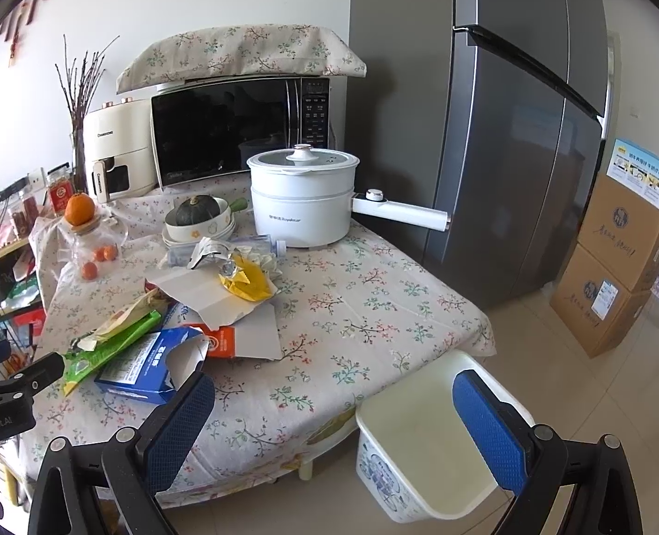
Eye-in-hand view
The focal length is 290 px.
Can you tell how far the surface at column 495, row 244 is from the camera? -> approximately 26.9 in
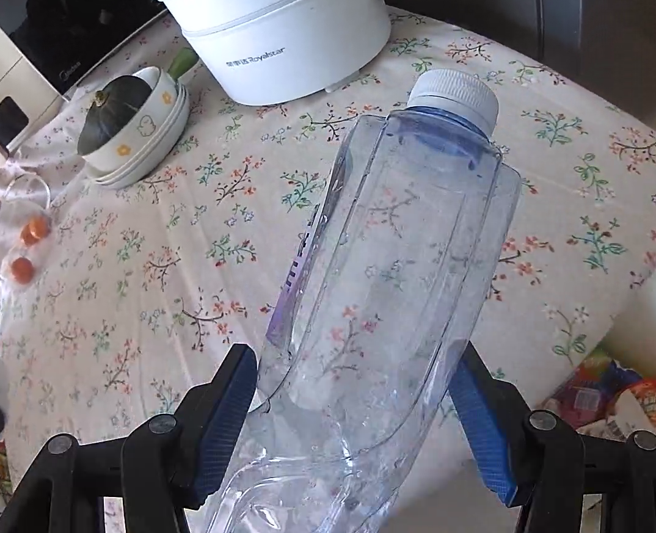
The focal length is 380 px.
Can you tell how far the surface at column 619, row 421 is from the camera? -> approximately 11.0 in
